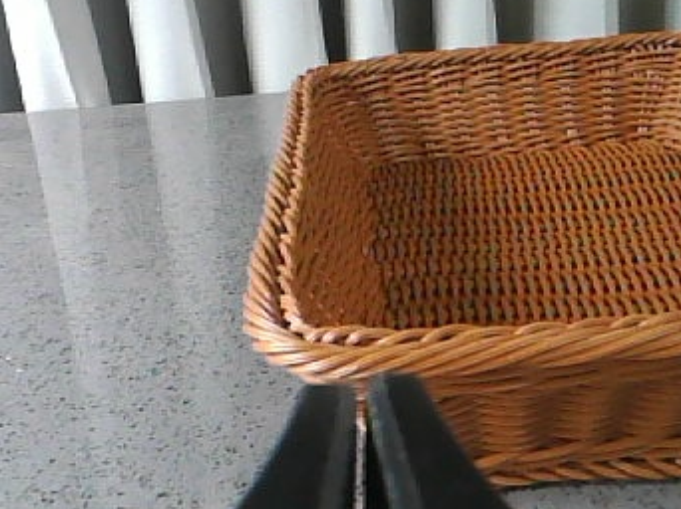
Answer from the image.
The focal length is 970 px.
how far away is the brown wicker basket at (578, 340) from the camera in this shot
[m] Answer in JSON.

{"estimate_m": 0.256}

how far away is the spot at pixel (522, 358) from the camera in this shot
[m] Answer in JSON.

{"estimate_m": 0.256}

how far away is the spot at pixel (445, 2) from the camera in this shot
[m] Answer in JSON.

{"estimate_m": 0.761}

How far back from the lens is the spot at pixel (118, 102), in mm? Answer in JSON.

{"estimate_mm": 810}

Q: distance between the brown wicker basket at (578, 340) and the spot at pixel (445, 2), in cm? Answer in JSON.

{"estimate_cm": 55.2}

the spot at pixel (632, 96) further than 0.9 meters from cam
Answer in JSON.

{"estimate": false}

